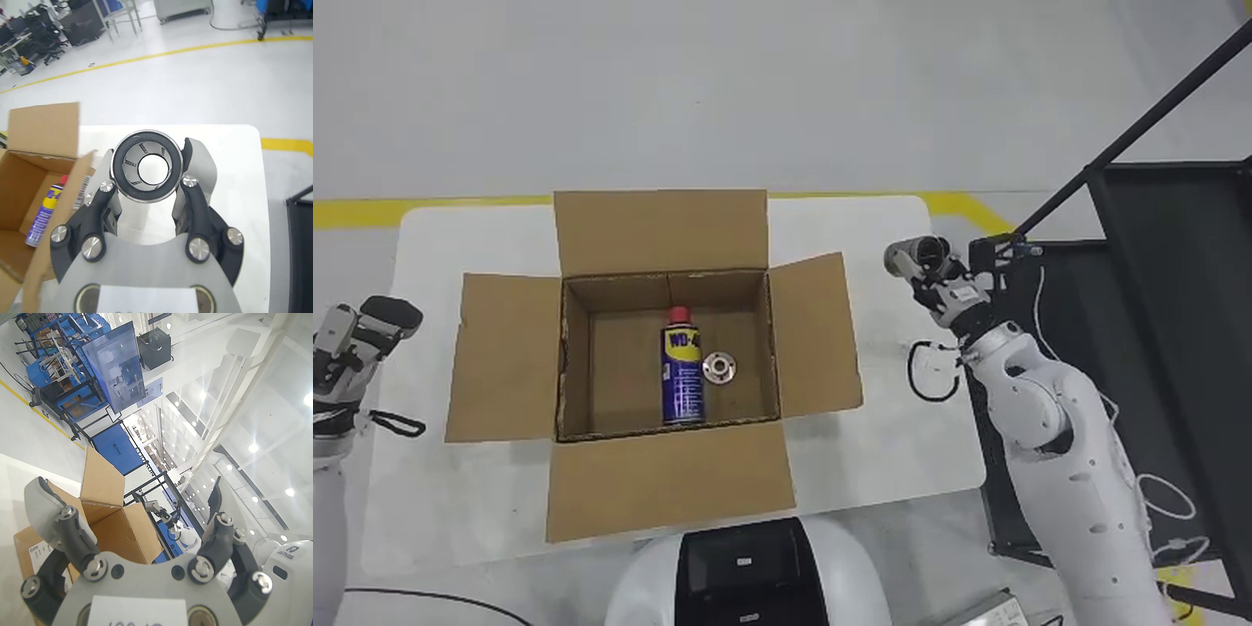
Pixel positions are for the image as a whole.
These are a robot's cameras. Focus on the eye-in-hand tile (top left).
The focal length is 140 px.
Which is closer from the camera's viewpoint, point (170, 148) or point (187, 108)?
point (170, 148)

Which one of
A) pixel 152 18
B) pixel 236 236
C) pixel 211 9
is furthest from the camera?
pixel 152 18

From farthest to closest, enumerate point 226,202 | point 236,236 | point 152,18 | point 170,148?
1. point 152,18
2. point 226,202
3. point 170,148
4. point 236,236

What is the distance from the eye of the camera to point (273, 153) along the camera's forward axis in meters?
0.937

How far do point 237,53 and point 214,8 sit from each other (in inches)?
67.24

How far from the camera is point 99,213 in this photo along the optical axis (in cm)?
7.5

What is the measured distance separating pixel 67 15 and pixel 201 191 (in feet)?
15.560

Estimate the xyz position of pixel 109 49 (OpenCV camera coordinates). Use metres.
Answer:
(-0.951, -2.148, 2.623)

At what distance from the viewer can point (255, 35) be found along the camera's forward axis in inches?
65.36

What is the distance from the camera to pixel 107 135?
1.731 ft

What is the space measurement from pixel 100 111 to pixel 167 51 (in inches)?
53.35

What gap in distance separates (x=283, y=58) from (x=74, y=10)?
4248 millimetres

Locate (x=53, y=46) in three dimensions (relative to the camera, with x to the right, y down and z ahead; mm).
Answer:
(-2751, -2945, 3322)

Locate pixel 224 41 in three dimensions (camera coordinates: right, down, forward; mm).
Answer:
(899, -1520, 1744)

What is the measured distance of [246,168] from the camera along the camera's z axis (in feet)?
1.142

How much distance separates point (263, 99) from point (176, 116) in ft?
2.539

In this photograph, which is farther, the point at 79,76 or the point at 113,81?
the point at 79,76

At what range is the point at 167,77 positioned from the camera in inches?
66.11

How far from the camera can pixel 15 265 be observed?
0.857 feet

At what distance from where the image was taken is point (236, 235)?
73mm

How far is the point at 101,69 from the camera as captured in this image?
2.293 metres

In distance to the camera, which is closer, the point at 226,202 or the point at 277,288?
the point at 226,202

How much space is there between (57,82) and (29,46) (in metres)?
2.076
